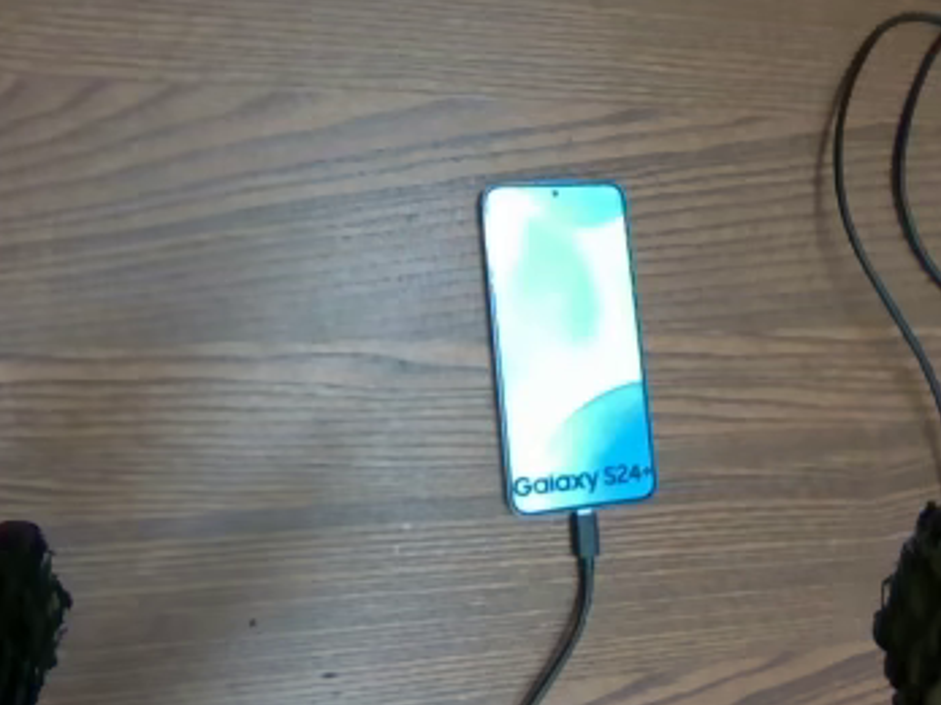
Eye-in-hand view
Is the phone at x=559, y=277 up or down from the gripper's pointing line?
down
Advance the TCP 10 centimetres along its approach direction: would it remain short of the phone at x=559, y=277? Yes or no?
yes
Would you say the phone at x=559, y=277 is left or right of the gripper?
right
